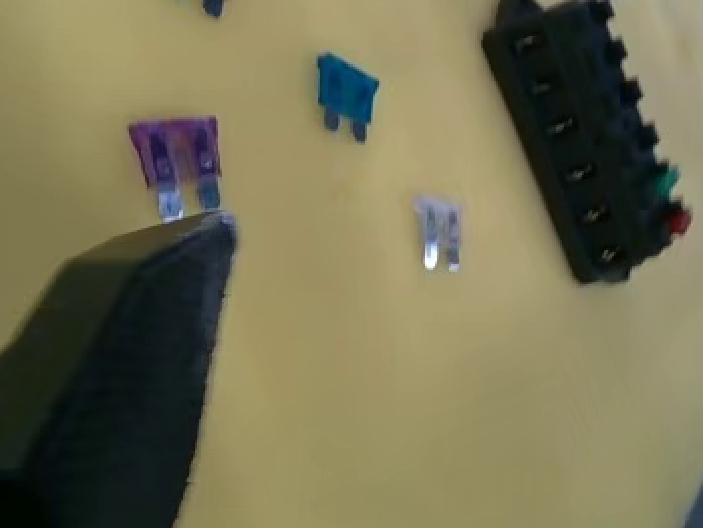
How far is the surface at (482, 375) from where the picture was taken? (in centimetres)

roughly 22.1cm

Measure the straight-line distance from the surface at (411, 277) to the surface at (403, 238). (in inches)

roughly 0.4in

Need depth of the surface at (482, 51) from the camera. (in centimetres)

roughly 26.1cm

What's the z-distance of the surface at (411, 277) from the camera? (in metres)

roughly 0.207m

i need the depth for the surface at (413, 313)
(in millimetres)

roughly 205mm

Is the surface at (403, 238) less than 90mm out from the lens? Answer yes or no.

no

